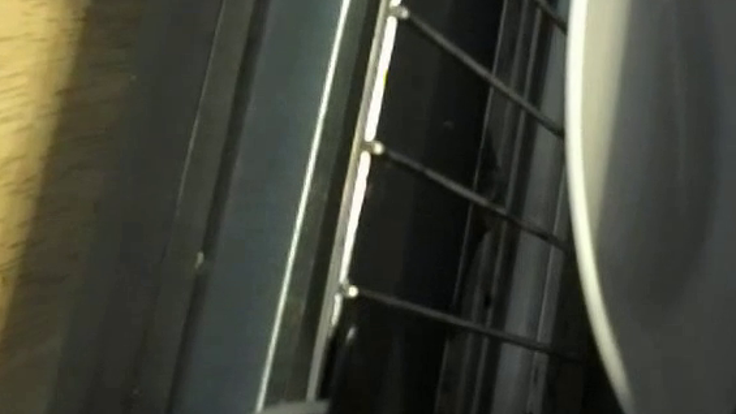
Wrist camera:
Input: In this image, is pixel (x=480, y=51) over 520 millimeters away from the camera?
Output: No
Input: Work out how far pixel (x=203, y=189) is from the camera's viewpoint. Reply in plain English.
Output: I'd estimate 197 millimeters.
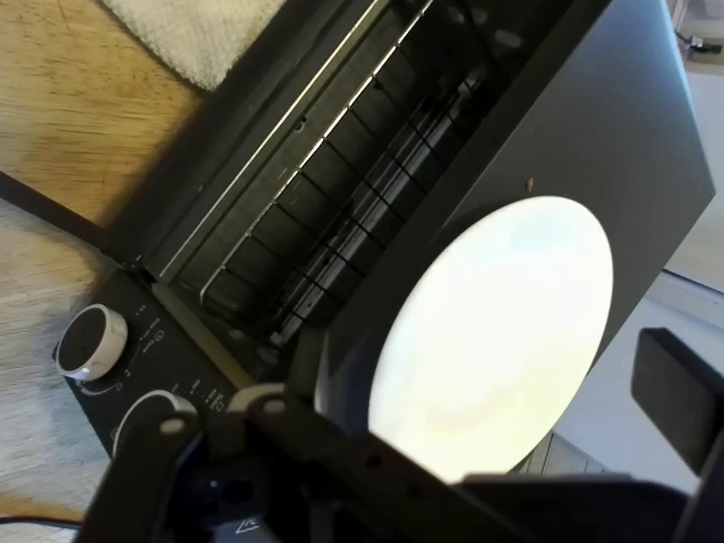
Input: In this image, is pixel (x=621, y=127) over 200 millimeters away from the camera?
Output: Yes
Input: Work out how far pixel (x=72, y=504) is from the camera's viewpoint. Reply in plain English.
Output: I'd estimate 433 millimeters.
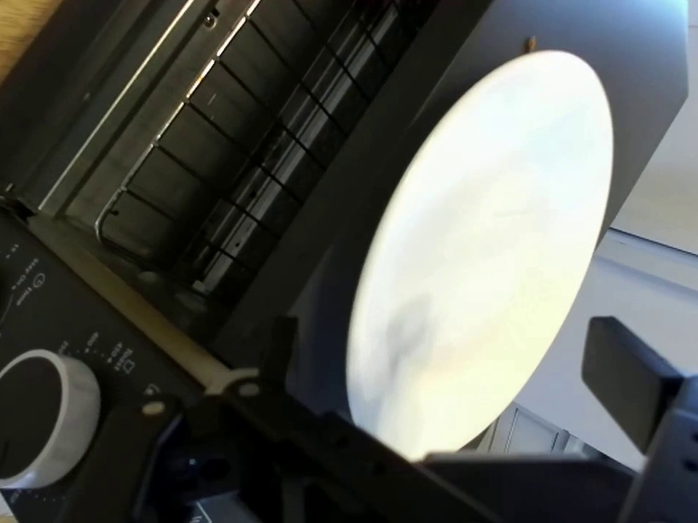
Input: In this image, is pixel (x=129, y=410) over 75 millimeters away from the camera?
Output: Yes
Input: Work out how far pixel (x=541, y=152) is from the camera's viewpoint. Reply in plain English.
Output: I'd estimate 209 millimeters.
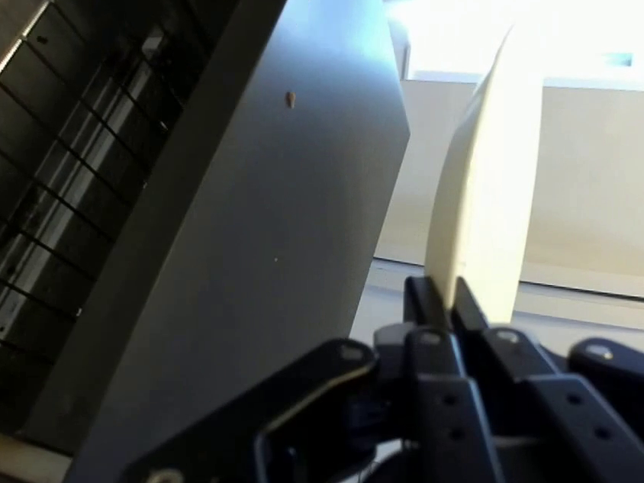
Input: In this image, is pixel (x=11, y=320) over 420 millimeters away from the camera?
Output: No
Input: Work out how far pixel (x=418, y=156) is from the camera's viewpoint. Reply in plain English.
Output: I'd estimate 1228 millimeters.
